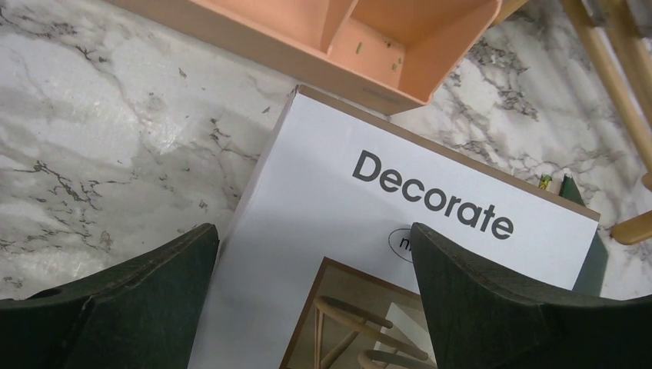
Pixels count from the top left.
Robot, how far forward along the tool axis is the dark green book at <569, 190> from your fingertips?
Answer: 0.165 m
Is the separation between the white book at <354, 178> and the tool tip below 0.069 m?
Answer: yes
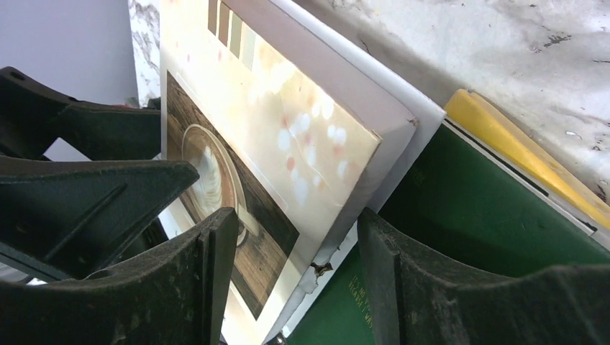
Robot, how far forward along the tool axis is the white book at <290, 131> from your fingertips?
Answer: 0.010 m
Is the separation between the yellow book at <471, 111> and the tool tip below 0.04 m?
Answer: no
